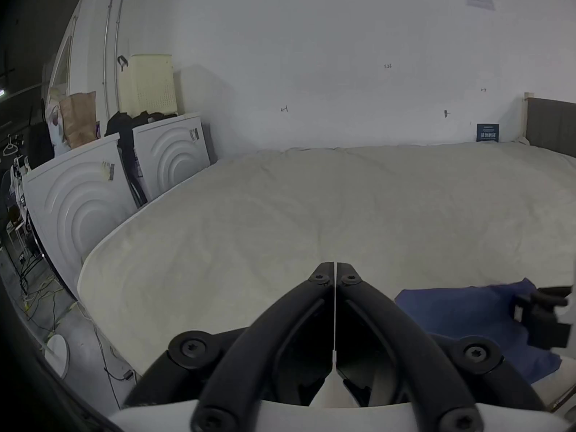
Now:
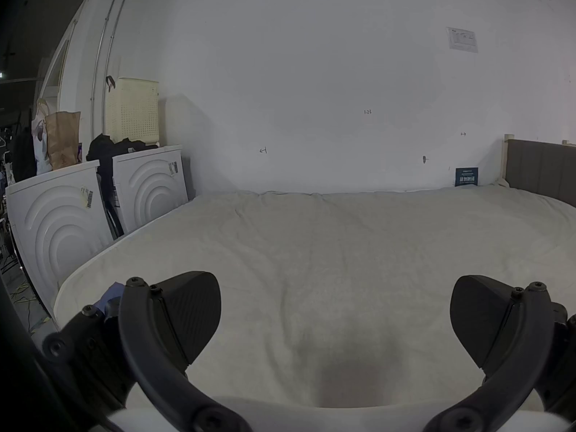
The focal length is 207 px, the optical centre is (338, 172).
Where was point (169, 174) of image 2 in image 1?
[190, 141]
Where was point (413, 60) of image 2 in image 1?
[431, 16]
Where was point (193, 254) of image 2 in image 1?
[222, 206]
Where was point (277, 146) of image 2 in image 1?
[298, 104]
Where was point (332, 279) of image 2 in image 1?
[365, 217]
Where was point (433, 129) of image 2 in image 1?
[453, 84]
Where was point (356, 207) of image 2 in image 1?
[380, 157]
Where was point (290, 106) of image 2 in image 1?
[309, 63]
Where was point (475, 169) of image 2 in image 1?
[496, 126]
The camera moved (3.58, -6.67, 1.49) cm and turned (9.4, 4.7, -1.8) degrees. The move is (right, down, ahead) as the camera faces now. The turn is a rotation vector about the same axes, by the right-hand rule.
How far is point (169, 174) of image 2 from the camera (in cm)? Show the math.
Match in image 1: (190, 141)
Lens distortion: too large to triangulate
Depth by eye ≈ 100.5 cm
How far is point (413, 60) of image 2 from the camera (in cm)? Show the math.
Match in image 1: (431, 16)
Lens distortion: too large to triangulate
Depth by eye ≈ 106.0 cm
